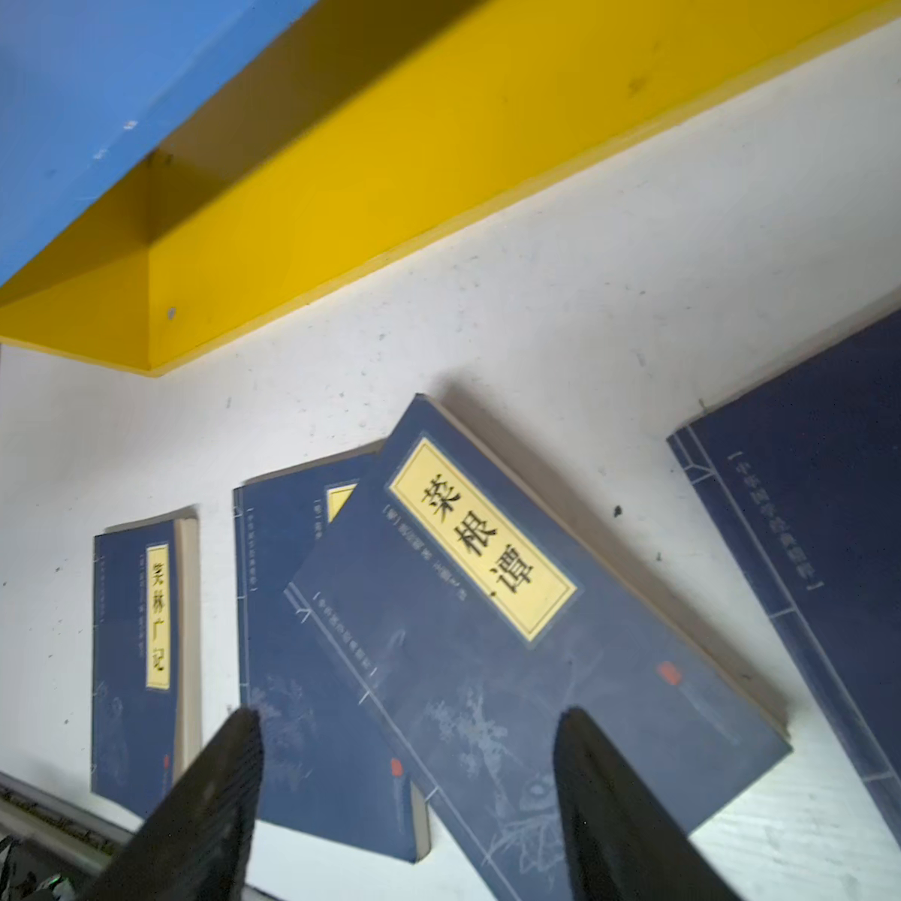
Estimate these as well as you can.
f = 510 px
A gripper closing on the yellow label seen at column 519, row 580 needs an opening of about 0.029m.
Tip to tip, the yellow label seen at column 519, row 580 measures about 0.091m.
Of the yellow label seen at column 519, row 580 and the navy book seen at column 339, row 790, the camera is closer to the yellow label.
